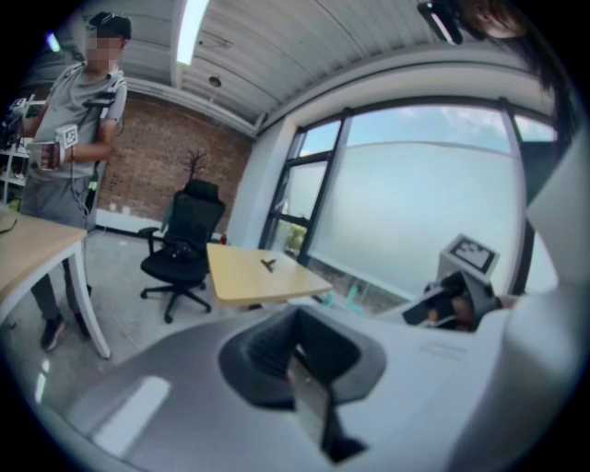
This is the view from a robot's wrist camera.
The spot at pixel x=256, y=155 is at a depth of 2.43 metres.
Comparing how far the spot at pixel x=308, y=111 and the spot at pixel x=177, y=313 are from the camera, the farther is the spot at pixel x=308, y=111.
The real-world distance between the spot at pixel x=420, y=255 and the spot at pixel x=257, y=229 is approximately 1.99 metres.
